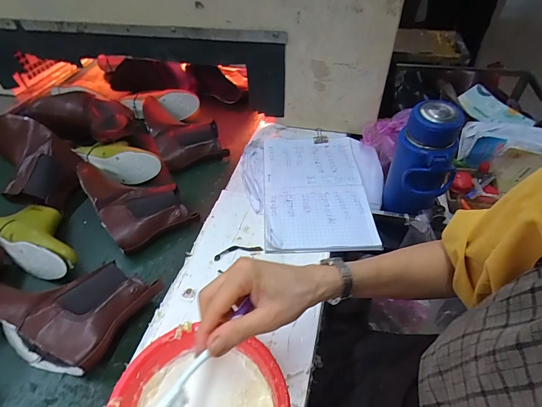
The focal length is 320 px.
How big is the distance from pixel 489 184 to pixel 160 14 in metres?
0.840

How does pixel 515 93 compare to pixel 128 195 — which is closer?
pixel 128 195

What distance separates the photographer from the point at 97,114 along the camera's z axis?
2.598 feet

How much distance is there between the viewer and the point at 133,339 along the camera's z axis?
492 mm

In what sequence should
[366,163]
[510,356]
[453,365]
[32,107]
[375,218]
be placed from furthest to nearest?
[32,107], [366,163], [375,218], [453,365], [510,356]

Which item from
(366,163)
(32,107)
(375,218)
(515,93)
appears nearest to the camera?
(375,218)

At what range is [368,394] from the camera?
1.448ft

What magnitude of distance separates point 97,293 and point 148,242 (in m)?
0.160

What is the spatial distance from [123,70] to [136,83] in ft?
0.193

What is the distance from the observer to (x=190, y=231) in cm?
63.3

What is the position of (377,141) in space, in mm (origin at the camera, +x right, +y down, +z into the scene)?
(235, -136, 697)

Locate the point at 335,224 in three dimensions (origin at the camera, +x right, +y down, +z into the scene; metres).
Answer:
(0.121, 0.039, 0.592)

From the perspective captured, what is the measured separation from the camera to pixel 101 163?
2.391 ft

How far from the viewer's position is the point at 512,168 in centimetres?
67.5

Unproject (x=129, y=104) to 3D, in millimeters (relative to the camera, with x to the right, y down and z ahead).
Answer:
(-408, -284, 909)

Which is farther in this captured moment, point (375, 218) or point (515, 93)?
point (515, 93)

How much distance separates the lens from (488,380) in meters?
0.212

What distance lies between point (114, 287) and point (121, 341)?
89 millimetres

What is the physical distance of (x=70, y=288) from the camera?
1.544 ft

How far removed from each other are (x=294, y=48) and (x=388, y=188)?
0.362 m

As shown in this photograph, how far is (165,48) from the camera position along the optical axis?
765 mm

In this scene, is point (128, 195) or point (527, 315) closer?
point (527, 315)

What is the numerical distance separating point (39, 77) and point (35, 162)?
67.0 centimetres
